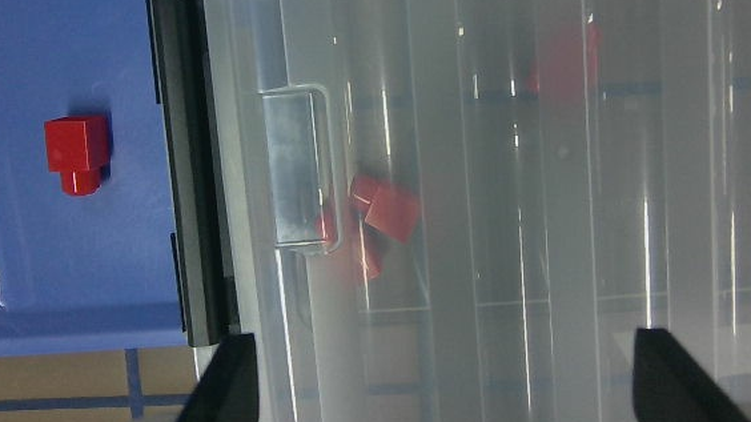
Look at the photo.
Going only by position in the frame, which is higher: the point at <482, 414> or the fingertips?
The fingertips are higher in the frame.
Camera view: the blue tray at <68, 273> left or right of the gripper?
For the blue tray at <68, 273>, it's left.
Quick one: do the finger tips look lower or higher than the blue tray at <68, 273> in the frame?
The finger tips are lower in the frame.
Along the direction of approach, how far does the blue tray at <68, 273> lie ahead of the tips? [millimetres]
About 314 millimetres along the axis.
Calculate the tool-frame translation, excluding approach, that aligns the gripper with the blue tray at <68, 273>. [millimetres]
The gripper should go 271 millimetres left and 98 millimetres down.
